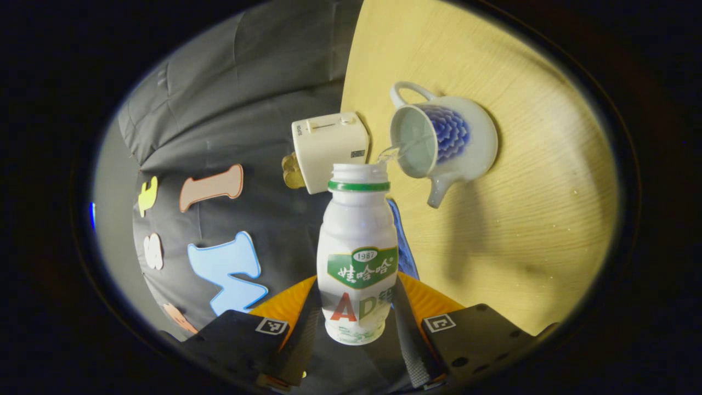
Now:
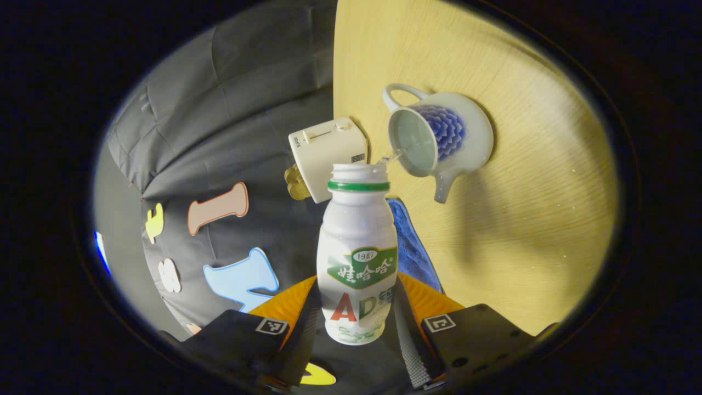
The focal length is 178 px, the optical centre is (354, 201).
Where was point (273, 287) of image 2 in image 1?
[254, 274]
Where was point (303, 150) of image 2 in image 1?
[303, 139]
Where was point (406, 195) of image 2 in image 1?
[400, 197]
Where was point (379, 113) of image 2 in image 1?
[385, 111]
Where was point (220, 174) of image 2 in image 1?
[219, 154]
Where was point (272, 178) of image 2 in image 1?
[269, 163]
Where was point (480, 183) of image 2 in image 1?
[477, 193]
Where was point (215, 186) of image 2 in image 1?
[212, 166]
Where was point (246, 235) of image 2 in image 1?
[235, 217]
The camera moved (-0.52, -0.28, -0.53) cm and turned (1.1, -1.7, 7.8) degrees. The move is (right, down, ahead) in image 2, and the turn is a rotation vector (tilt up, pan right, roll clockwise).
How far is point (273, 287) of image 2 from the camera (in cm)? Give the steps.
Same point in image 1: (254, 274)
Lens distortion: too large to triangulate
Estimated depth ≈ 44.2 cm
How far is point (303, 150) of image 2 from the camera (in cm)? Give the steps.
Same point in image 1: (303, 139)
Lens distortion: too large to triangulate
Estimated depth ≈ 37.9 cm
